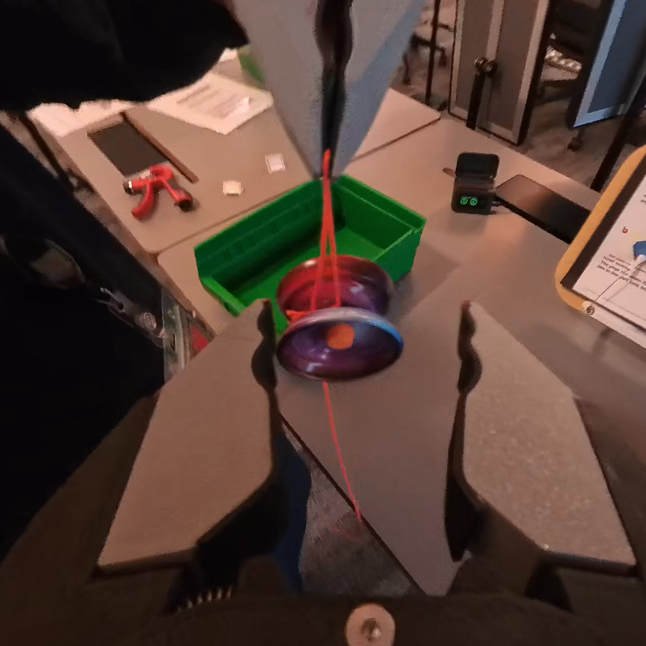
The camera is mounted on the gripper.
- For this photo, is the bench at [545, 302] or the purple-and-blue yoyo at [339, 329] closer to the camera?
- the purple-and-blue yoyo
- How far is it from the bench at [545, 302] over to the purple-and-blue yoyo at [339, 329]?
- about 63.1 centimetres
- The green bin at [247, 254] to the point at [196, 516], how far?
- about 66.6 centimetres
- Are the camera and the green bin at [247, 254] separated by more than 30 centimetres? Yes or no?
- yes
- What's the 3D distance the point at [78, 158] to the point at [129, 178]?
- about 16.1 centimetres
